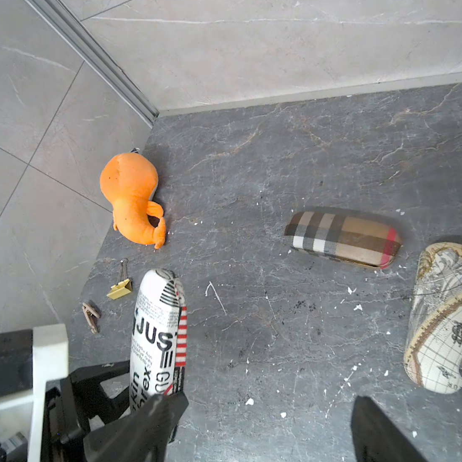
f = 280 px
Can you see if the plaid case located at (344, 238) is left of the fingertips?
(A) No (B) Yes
(A) No

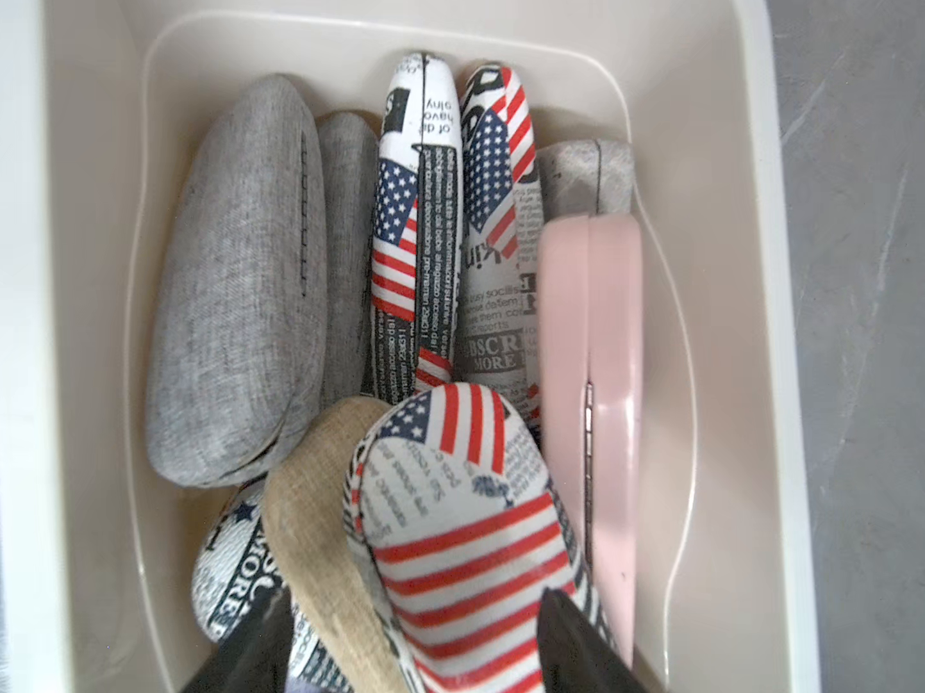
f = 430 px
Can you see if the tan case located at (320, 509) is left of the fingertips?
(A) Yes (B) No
(A) Yes

